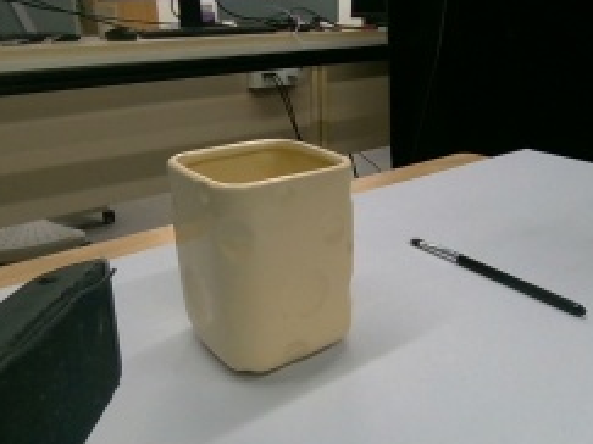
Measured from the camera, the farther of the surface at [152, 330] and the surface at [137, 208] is the surface at [137, 208].
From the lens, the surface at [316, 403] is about 10.2 inches away.
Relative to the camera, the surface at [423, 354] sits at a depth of 11.7 inches.
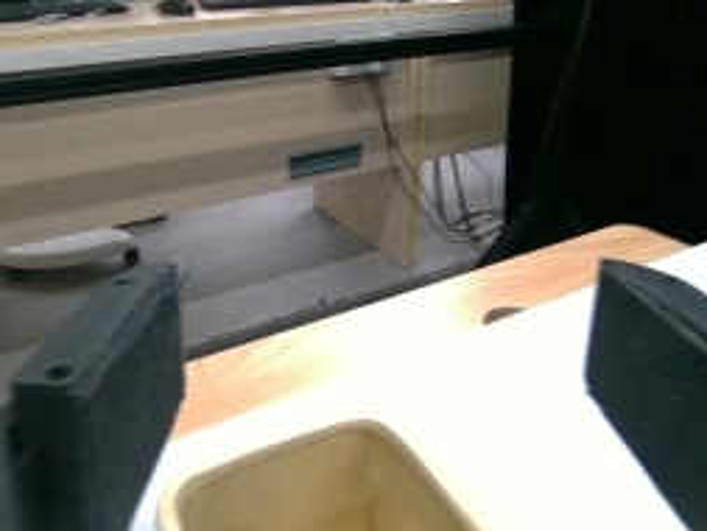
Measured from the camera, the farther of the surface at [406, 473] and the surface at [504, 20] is the surface at [504, 20].
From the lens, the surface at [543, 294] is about 20.8 inches away.
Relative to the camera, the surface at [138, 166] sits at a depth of 52.5 inches.
